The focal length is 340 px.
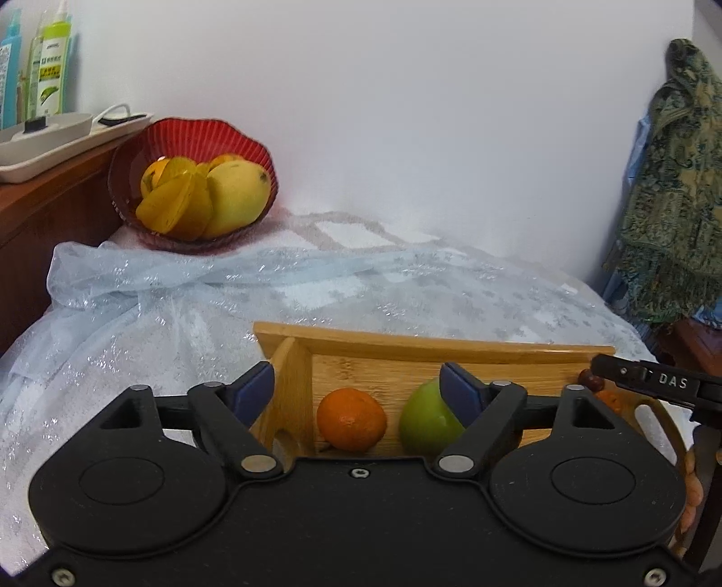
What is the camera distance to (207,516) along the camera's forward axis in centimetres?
4.2

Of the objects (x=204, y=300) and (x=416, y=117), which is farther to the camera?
(x=416, y=117)

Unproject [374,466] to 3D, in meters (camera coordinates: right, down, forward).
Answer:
(0.003, 0.037, 0.061)

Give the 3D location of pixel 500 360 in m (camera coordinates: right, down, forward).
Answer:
(0.122, 0.066, 0.270)

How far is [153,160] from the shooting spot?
0.352m

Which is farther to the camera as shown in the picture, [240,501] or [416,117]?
[416,117]

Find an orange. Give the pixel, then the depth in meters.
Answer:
[351, 419], 0.167 meters

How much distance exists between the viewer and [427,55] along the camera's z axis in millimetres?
421

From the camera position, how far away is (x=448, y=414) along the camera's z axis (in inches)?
6.16

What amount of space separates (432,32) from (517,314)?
16.86 inches

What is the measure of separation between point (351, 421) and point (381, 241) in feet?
1.137

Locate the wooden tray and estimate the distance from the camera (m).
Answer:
(432, 347), 0.251 m

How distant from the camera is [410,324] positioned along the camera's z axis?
0.312 m

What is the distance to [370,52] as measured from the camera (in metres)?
0.416

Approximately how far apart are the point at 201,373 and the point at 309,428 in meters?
0.084

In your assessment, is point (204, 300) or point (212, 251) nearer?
point (204, 300)

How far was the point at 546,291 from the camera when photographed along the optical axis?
468 millimetres

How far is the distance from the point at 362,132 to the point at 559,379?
1.424ft

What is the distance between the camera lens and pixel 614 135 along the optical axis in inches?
19.17
